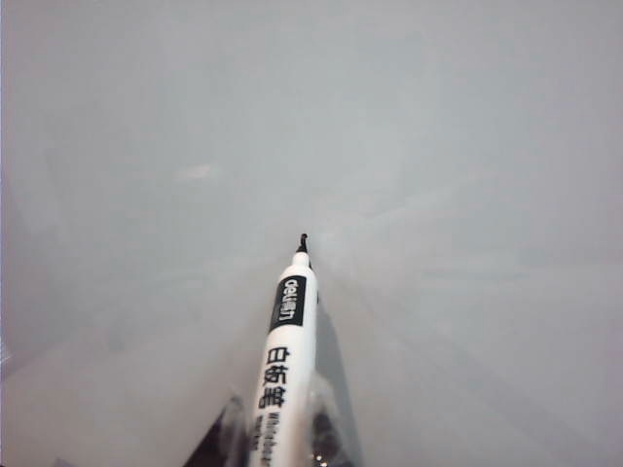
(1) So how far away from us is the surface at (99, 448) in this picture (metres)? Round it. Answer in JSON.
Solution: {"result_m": 0.32}
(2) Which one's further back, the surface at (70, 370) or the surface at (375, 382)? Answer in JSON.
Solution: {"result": "surface at (70, 370)"}
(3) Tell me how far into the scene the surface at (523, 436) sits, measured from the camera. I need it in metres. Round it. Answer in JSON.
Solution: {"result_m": 0.18}
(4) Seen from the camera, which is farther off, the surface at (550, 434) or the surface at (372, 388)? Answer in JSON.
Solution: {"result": "surface at (372, 388)"}
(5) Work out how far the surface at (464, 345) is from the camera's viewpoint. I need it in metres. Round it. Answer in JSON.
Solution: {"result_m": 0.18}
